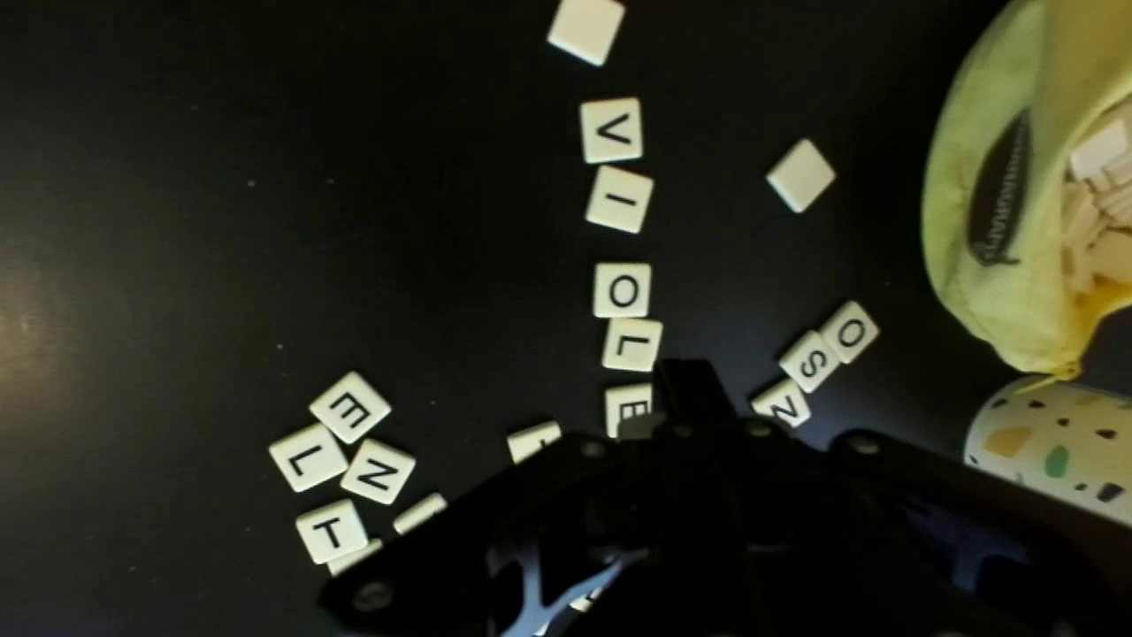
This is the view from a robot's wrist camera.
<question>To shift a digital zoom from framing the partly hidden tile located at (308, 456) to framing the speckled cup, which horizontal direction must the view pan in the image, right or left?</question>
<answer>right</answer>
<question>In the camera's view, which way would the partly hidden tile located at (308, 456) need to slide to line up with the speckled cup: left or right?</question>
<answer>right</answer>
